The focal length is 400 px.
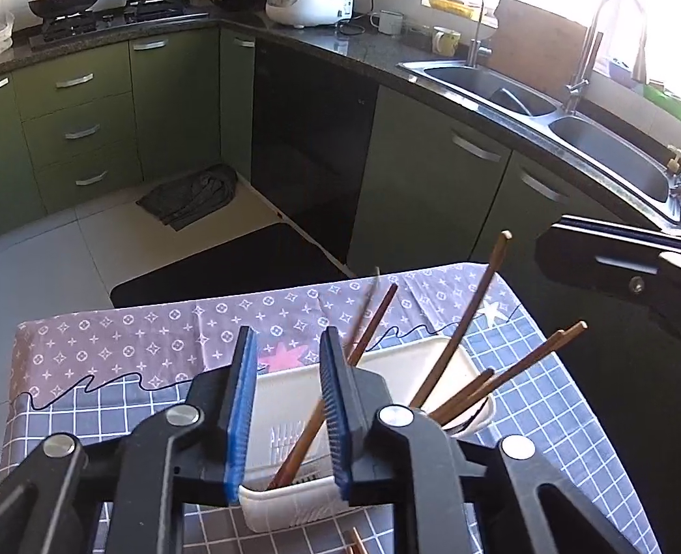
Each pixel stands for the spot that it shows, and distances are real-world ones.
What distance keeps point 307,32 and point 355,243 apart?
0.752 metres

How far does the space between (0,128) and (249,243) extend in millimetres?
1110

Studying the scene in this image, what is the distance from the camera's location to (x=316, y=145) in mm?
1281

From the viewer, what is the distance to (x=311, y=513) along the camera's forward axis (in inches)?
9.38

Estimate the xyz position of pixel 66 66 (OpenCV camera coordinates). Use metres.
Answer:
(-0.972, -0.749, 1.045)

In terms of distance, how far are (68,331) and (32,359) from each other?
0.179 feet

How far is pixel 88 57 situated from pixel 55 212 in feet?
2.289

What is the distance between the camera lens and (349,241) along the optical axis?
53.66 inches

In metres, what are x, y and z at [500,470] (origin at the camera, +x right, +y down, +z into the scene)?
(0.034, 0.040, 0.071)

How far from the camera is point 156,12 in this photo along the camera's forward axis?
1.300 m

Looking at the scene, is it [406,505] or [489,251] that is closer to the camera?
[406,505]

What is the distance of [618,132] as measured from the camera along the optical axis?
3.132ft

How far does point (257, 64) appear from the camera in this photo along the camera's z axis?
1.309m

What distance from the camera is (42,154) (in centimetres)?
119.1

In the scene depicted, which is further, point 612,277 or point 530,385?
point 530,385

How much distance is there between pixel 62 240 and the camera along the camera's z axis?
4.609ft

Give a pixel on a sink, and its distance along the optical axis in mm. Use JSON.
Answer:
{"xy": [603, 148], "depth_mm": 916}

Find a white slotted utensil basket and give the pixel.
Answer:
(470, 406)

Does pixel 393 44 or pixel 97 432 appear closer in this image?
pixel 97 432

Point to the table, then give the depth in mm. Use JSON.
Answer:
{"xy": [108, 402], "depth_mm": 319}
